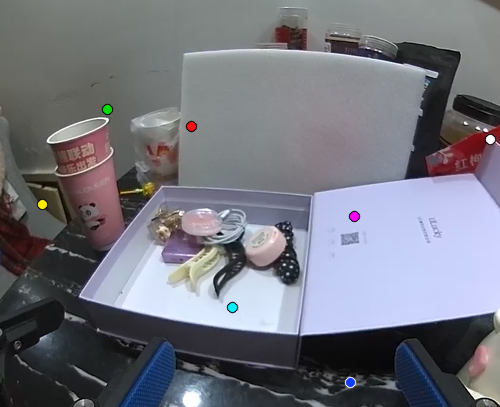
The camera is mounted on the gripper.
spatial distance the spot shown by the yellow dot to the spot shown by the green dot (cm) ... 51
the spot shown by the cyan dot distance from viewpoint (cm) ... 32
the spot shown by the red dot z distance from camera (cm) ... 47
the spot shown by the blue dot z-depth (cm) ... 24
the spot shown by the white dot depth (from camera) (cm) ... 29
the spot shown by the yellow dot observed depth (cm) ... 99
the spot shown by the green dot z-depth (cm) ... 76
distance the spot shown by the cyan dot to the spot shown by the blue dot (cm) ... 15
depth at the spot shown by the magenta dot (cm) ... 33
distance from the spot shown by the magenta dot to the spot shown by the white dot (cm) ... 21
